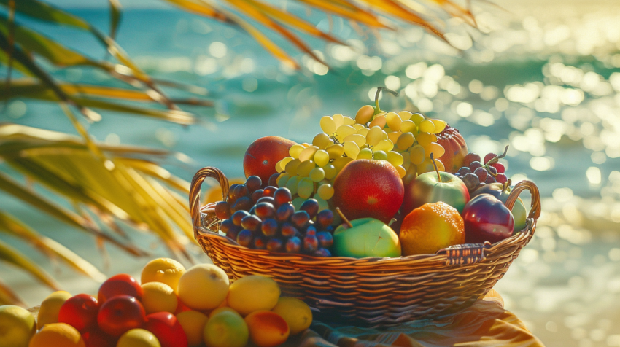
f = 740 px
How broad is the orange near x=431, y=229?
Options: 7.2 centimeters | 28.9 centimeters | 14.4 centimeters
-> 7.2 centimeters
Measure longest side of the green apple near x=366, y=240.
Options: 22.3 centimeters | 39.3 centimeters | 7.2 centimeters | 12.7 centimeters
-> 7.2 centimeters
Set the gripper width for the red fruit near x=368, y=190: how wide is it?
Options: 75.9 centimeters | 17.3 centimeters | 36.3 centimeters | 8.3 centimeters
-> 8.3 centimeters
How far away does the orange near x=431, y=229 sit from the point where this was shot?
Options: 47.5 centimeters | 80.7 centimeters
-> 80.7 centimeters
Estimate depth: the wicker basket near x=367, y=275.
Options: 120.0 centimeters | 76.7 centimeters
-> 76.7 centimeters
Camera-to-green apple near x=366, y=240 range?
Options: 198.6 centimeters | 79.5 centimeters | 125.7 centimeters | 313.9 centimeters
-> 79.5 centimeters
